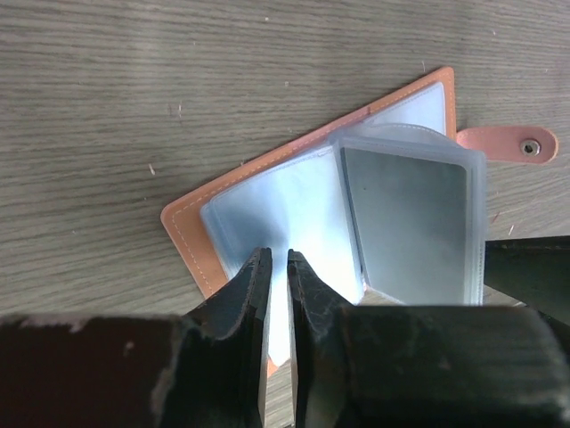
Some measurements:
Q1. I'm trying to figure out if the spot at pixel (424, 294) or the spot at pixel (480, 259) is closer to the camera. Which? Format: JSON
A1. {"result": "spot at pixel (480, 259)"}

Q2. So is the spot at pixel (423, 34) further from the camera than 30 centimetres, would you say? Format: JSON
A2. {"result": false}

Q3. I'm wondering how far the spot at pixel (198, 117) is from the spot at pixel (424, 294). (Unit: centimeters) Format: JSON
A3. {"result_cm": 12.8}

